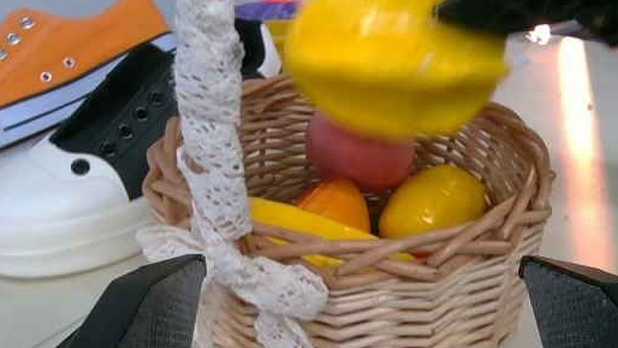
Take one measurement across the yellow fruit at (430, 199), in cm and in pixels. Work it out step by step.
Real size ≈ 5.6 cm
Endpoints: (385, 209), (483, 188)
Size in the image = sqrt((483 - 385)^2 + (209 - 188)^2) = 100 px
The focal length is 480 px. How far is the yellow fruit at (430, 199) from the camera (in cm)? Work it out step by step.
Distance = focal length * real size / size in the image = 480 * 5.6 / 100 = 26.9 cm
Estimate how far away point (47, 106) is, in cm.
40.2
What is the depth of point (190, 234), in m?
0.16
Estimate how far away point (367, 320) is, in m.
0.17
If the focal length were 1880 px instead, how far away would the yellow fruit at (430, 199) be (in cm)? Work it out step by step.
Distance = focal length * real size / size in the image = 1880 * 5.6 / 100 = 105.3 cm
